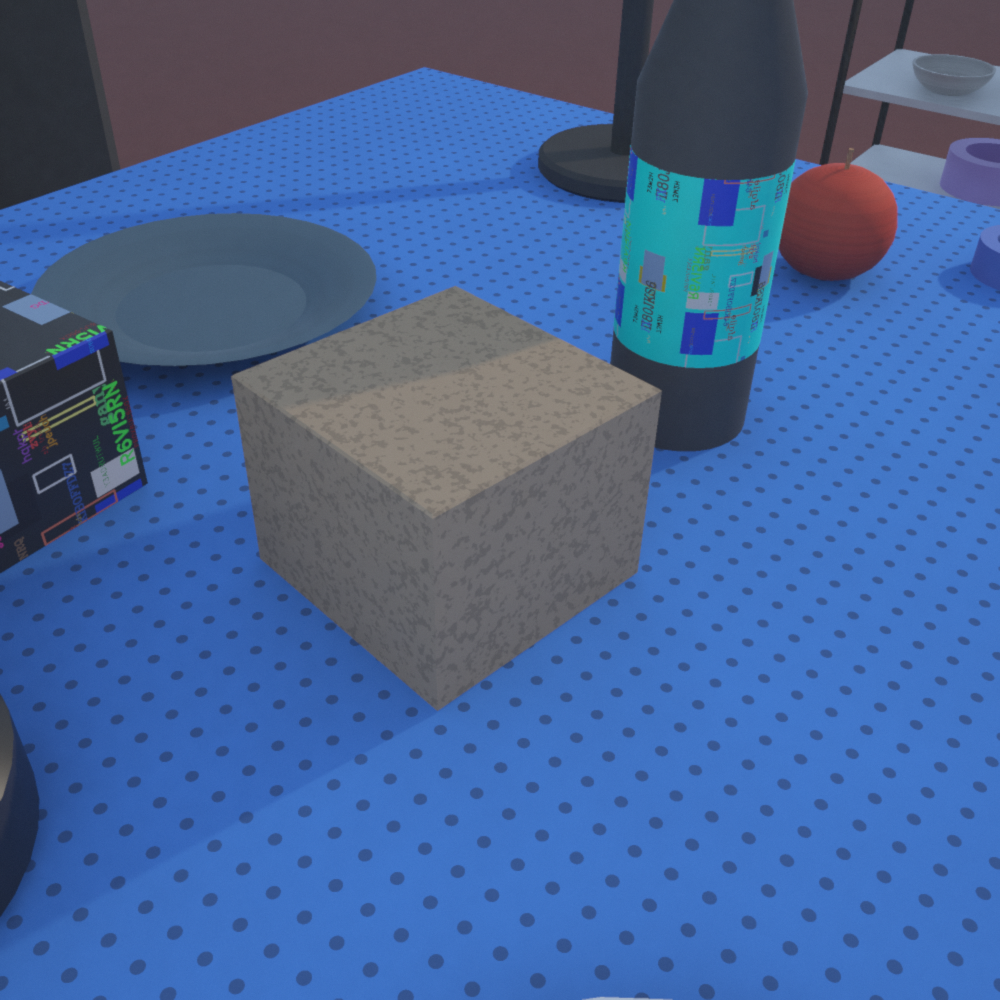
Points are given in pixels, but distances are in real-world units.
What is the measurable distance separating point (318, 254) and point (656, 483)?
0.238 m

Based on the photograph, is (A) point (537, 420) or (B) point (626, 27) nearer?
(A) point (537, 420)

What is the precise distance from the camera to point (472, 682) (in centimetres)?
32.8

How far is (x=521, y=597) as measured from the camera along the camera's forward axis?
12.82 inches

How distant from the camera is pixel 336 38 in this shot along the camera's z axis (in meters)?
3.387

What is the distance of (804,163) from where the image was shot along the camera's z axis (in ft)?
2.308

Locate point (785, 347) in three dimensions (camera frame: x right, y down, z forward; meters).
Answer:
(0.137, -0.073, 0.506)

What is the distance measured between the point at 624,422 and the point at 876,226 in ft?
0.916

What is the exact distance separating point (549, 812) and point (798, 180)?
382 millimetres

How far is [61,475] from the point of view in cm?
37.3

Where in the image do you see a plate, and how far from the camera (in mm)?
(212, 286), 536 mm

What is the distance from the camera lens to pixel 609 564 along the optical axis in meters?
0.356

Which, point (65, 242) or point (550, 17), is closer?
point (65, 242)

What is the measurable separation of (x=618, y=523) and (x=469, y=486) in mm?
79

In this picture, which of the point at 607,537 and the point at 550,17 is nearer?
the point at 607,537

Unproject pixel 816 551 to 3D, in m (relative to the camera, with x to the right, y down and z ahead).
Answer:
(0.116, 0.019, 0.386)

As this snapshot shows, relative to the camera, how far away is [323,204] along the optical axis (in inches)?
24.91

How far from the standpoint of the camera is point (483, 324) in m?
0.358
